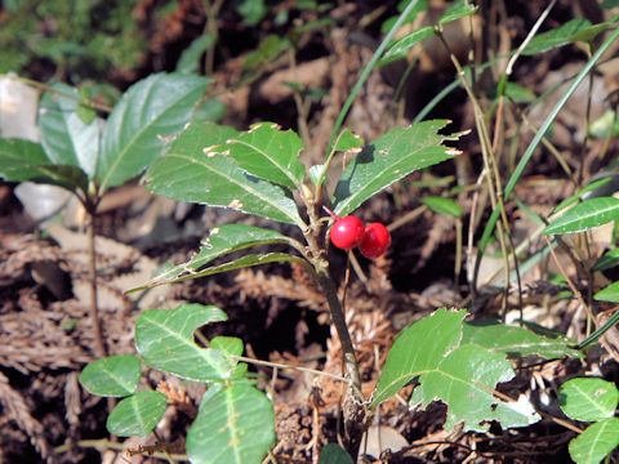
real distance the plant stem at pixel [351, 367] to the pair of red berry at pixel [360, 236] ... 0.032 metres.
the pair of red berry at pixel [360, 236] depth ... 0.281 metres.
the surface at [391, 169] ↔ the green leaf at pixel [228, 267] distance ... 0.049 metres.
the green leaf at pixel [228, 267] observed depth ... 0.272 metres.
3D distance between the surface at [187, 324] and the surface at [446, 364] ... 0.062 metres.
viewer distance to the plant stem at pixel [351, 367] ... 0.286 metres.
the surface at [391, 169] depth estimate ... 0.291 metres.
